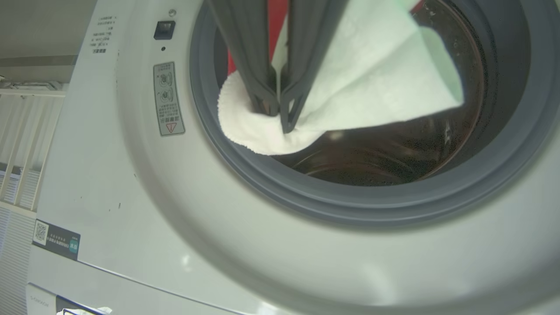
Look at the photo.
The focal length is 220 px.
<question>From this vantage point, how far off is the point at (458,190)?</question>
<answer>approximately 15.2 cm</answer>
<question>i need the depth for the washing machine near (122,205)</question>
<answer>approximately 18.6 cm</answer>
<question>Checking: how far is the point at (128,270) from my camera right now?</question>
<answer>approximately 17.6 cm</answer>
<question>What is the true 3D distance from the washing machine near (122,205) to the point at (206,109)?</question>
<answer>approximately 11.3 cm</answer>
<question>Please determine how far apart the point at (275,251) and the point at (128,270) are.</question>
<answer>approximately 12.7 cm</answer>
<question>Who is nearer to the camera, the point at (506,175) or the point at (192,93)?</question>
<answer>the point at (506,175)</answer>
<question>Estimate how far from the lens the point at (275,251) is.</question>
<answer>approximately 17.0 cm</answer>
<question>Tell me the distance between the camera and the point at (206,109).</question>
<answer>approximately 19.8 cm</answer>
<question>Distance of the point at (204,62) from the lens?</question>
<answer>approximately 20.7 cm</answer>
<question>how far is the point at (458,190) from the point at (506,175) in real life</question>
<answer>approximately 3.2 cm</answer>
